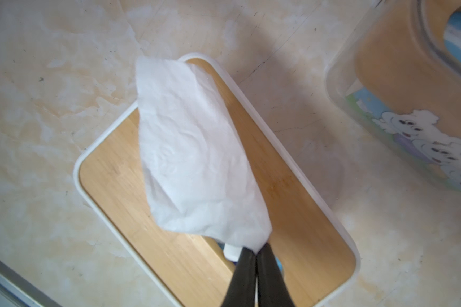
What is the projected distance from the fingertips to the box @ (116, 176) along the approach direction? Reply in plain English. Roughly 0.034m.
Before grasping the box @ (116, 176), what lateral and vertical alignment move is needed? Reply in plain English. Needs 0.090m left and 0.025m up to point at the box @ (116, 176).
